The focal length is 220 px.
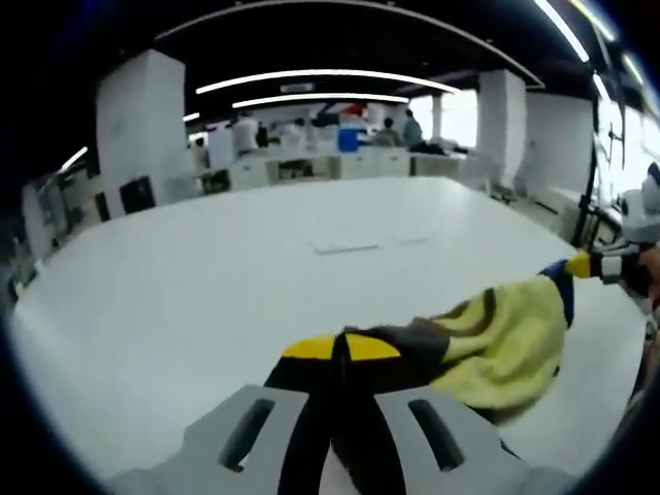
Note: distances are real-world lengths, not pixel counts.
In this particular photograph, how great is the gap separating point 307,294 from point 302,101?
6.089 m

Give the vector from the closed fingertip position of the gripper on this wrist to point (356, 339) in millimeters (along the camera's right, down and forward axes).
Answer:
(12, -1, -21)

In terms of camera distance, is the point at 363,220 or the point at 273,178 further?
the point at 273,178

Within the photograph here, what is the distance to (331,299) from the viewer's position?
312mm

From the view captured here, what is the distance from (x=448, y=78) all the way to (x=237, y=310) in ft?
18.298

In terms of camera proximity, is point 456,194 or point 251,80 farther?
point 251,80

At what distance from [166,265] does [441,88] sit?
5.704m

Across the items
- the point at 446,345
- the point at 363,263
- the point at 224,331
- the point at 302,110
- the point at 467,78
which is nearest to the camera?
the point at 446,345

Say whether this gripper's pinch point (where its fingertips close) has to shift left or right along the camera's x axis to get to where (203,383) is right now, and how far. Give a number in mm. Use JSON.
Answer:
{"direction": "left", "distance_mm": 152}

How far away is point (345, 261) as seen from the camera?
0.401m

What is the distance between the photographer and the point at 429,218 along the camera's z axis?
1.879ft

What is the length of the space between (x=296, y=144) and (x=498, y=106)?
3630 millimetres

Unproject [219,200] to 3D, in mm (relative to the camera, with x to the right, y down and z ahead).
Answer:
(-540, -194, 875)

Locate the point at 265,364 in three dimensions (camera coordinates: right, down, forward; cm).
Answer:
(-8.3, 13.8, 21.3)

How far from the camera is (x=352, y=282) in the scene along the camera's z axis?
347 mm

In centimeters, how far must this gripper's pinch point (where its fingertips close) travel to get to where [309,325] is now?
15.9

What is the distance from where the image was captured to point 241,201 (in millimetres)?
811

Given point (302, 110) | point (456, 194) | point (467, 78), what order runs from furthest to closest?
point (302, 110), point (467, 78), point (456, 194)

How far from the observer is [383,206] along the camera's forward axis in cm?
66.7

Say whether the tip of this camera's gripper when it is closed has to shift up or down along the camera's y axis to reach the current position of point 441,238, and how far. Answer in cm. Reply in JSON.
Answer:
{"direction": "up", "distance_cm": 6.1}

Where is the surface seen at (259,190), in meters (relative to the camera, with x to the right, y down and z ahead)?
(-0.366, -0.246, 0.950)

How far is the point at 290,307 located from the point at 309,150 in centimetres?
222.0

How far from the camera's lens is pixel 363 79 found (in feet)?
14.107

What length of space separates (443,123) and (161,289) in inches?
237.05

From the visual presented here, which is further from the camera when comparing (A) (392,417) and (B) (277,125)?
(B) (277,125)

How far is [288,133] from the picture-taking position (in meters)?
2.055

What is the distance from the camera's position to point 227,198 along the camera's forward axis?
0.880 metres
